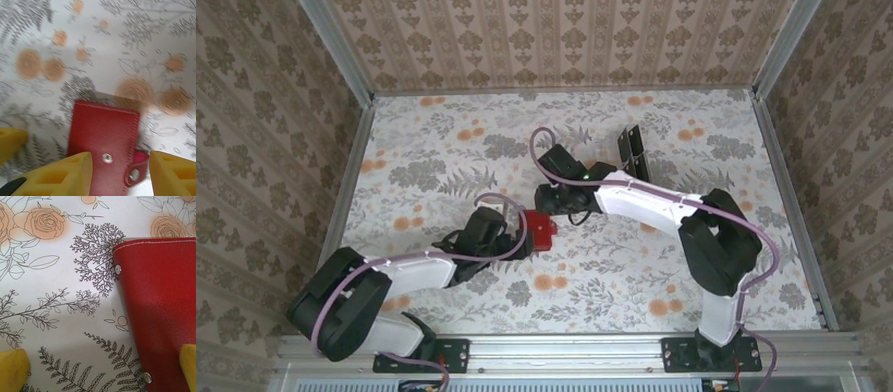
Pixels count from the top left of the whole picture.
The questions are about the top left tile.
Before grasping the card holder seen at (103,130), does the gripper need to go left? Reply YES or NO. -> YES
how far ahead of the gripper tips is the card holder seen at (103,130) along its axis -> 63 mm
